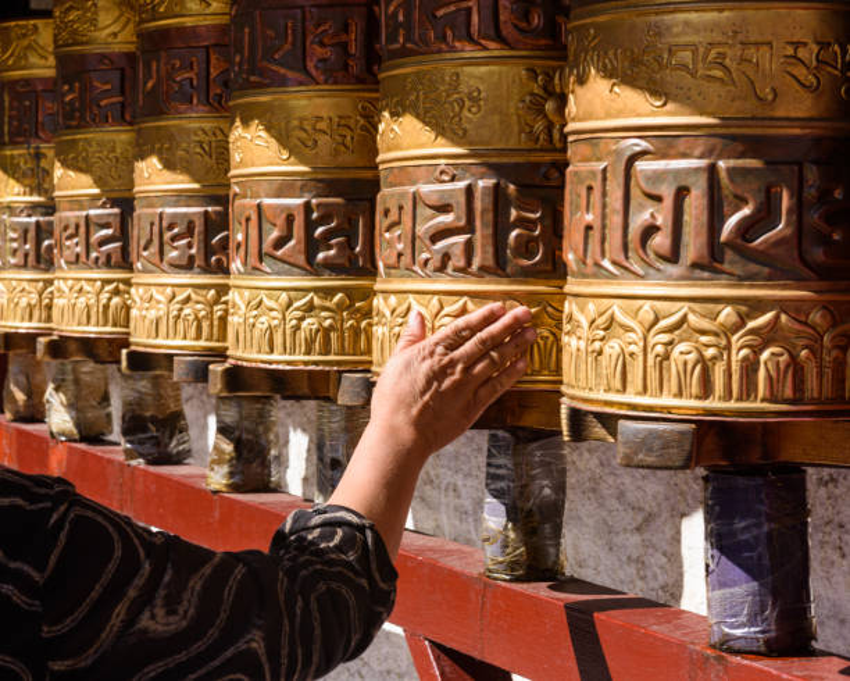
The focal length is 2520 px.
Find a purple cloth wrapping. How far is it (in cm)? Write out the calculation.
Position in the image: (759, 562)
Edges: (753, 471), (763, 653)
Span in pixels = √((763 − 753)² + (653 − 471)²) = 182 px
True span ≈ 17.0 cm
Depth = focal length × true span / span in pixels = 2520 × 17.0 / 182 = 235.4 cm
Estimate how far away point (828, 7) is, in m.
2.255
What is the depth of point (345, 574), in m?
1.828
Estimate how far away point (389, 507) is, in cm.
190.5
